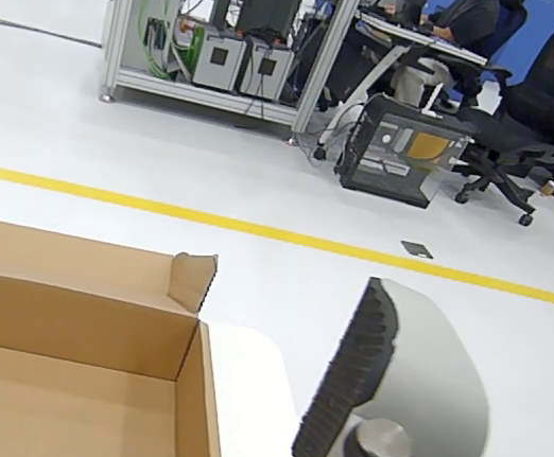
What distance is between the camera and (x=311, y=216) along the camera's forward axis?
2.345 meters

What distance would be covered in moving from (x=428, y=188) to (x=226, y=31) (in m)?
1.329

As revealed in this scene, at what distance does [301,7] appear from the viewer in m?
3.356

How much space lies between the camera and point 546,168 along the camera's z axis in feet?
12.142

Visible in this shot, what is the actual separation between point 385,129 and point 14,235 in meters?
2.328

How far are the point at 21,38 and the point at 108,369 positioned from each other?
10.973ft

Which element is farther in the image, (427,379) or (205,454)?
(205,454)

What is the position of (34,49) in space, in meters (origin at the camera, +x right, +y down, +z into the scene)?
(-1.478, -1.126, 2.989)

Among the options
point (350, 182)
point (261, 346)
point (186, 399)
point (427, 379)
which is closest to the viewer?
point (427, 379)

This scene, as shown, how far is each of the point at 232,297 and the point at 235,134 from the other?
1.340 m

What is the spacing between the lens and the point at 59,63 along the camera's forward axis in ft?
9.564

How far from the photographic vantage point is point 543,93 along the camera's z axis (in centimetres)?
322.6

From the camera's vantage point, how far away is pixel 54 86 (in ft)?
8.583

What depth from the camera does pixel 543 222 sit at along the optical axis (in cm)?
326.4

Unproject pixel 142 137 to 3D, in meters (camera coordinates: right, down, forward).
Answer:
(-0.653, -0.444, 2.438)

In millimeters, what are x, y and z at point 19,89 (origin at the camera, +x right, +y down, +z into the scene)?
(-1312, -737, 2463)

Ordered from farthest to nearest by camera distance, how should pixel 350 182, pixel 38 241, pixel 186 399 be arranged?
pixel 350 182 → pixel 38 241 → pixel 186 399

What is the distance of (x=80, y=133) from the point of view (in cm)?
227.2

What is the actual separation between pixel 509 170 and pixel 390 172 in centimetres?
96.0

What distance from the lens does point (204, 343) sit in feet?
1.201

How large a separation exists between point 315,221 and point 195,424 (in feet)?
6.615

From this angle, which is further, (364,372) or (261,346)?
(261,346)

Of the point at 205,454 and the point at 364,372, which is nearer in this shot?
the point at 364,372
